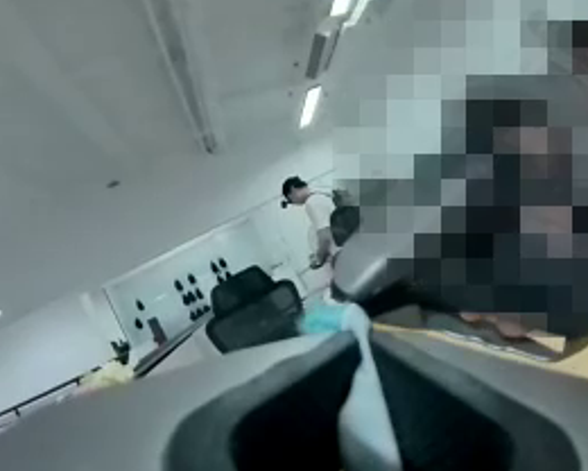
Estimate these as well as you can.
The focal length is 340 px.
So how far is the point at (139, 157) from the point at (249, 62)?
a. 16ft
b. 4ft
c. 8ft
c. 8ft
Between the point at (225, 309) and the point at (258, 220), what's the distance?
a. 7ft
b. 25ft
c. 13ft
c. 13ft
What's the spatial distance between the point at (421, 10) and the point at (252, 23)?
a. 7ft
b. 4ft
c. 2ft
a. 7ft
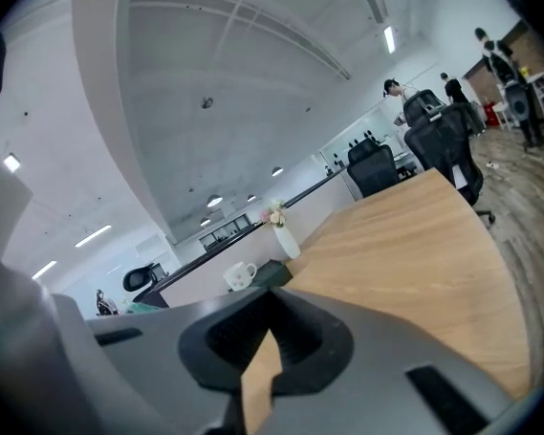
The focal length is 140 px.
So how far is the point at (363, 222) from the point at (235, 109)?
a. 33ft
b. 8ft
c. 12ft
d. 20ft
c. 12ft
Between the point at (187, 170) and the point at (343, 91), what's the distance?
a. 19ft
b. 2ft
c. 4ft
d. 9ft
a. 19ft
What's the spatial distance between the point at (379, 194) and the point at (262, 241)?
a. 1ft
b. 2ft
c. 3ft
c. 3ft
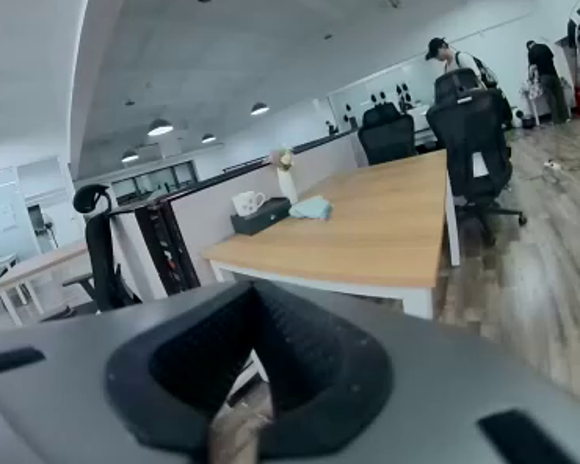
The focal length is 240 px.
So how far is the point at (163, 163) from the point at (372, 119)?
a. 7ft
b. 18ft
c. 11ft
b. 18ft
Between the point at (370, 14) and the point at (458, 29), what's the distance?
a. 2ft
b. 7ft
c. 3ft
b. 7ft
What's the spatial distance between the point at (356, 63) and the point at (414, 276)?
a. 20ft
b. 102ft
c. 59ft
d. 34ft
a. 20ft
